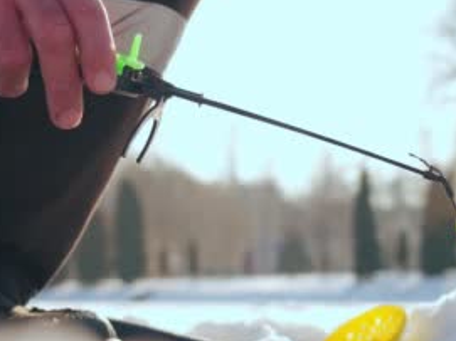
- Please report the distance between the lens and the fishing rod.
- ~100.9 cm
